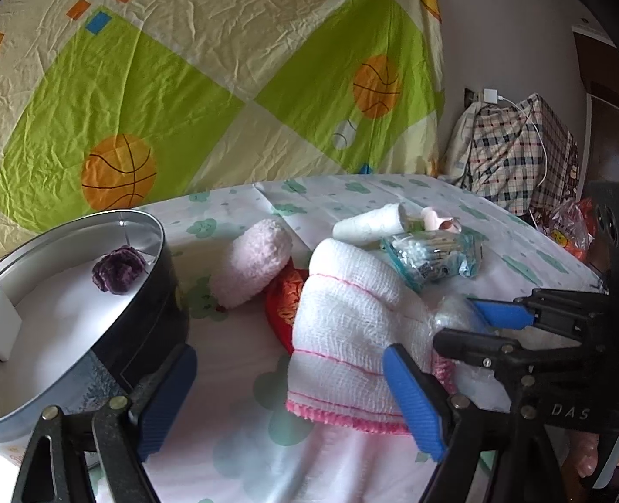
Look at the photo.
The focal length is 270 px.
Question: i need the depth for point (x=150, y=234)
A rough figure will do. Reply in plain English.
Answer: Maybe 23 centimeters.

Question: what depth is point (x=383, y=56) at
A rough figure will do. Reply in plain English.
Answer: Around 47 centimeters.

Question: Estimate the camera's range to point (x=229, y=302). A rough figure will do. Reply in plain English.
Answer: That's 19 centimeters.

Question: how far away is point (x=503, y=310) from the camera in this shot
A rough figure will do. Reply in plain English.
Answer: Point (x=503, y=310) sits about 14 centimeters away.

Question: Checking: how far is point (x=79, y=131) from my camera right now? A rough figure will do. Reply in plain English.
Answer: Maybe 28 centimeters.

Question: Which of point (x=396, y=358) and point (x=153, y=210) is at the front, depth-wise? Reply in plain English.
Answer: Point (x=396, y=358) is closer to the camera.

